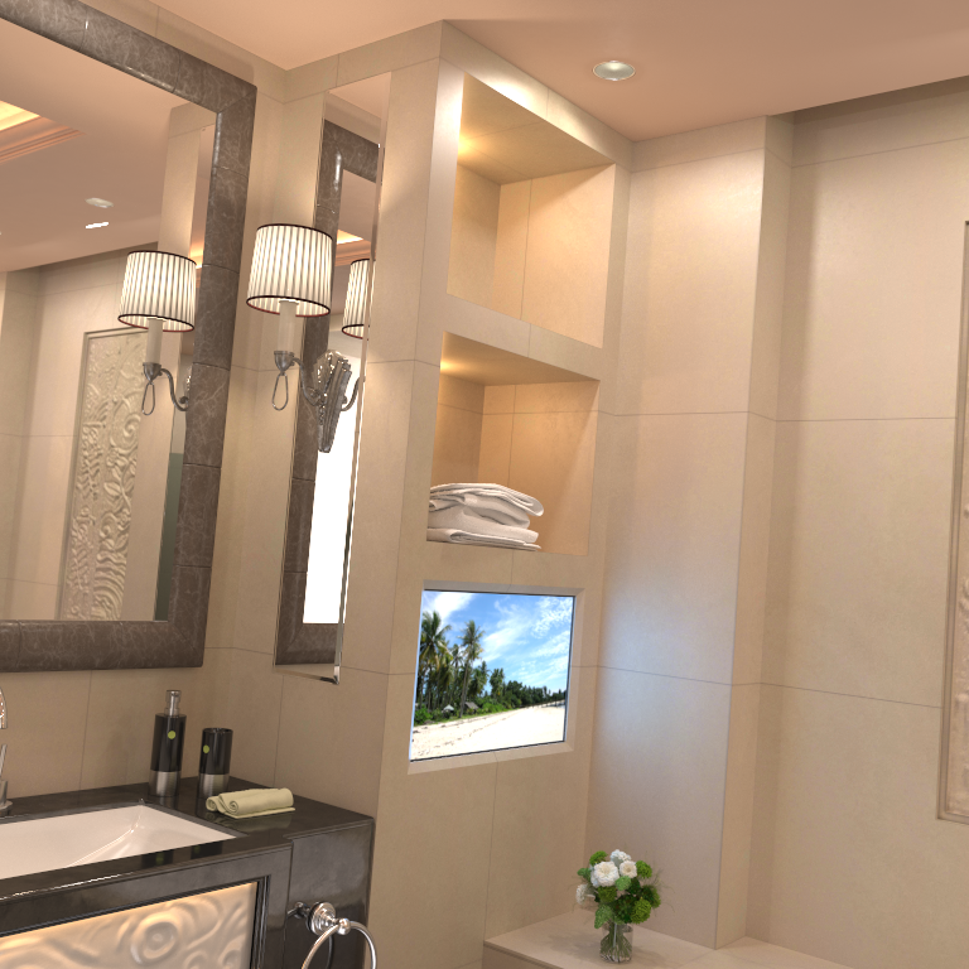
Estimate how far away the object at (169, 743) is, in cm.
229.3
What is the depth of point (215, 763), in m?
2.268
